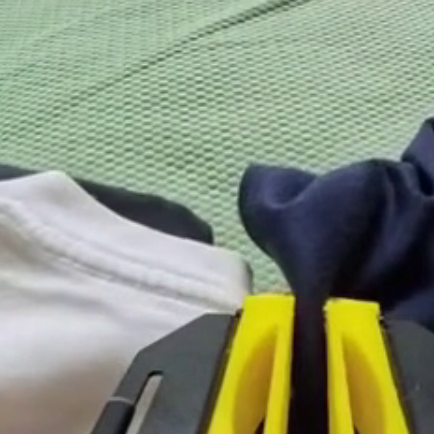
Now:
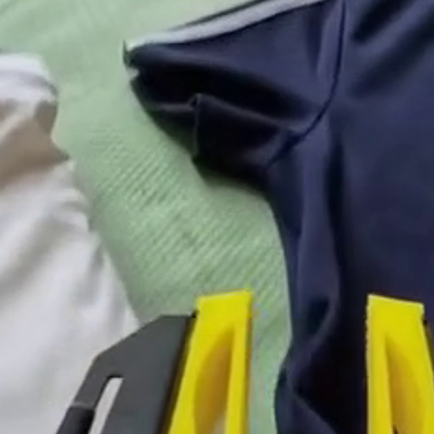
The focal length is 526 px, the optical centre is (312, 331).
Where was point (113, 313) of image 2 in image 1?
out of view
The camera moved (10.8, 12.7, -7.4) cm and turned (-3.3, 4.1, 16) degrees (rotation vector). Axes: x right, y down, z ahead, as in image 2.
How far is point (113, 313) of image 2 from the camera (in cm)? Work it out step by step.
Match in image 1: out of view, so can't triangulate
Depth ≈ 23.6 cm
